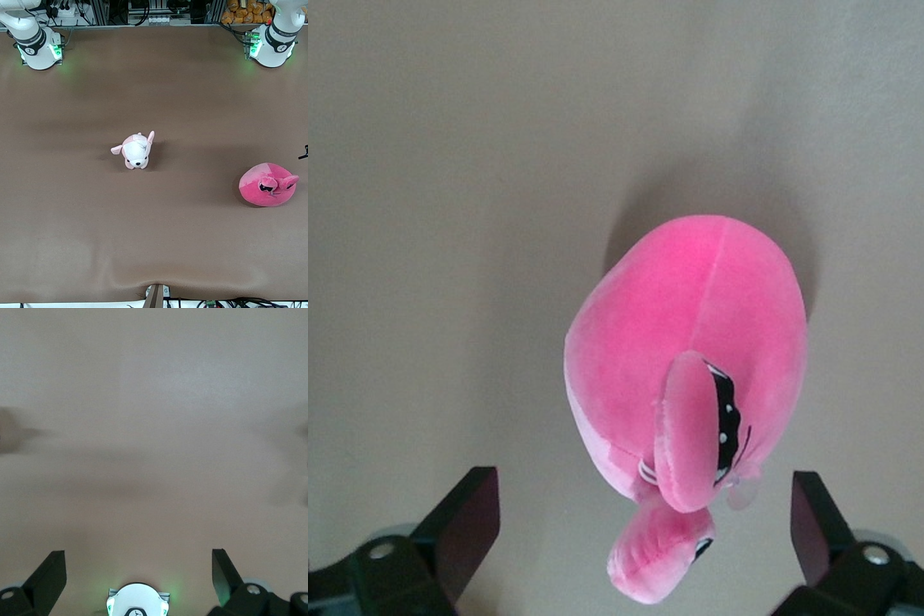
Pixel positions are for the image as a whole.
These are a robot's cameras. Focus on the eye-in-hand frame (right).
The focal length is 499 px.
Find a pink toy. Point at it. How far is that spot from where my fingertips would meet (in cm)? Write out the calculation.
Where the fingertips would meet: at (645, 501), depth: about 16.4 cm
Pink toy: at (685, 347), depth: about 23.6 cm
Ahead = object depth - fingertip depth = 23.6 - 16.4 = 7.2 cm
Right of the fingertips: about 1.4 cm
Down from the fingertips: about -4.6 cm
Total distance = sqrt(ahead^2 + right^2 + down^2) = sqrt(7.2^2 + 1.4^2 + (-4.6)^2) = 8.7 cm
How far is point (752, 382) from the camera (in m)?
0.241
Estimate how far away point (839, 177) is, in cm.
31.7
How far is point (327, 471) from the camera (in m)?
0.510
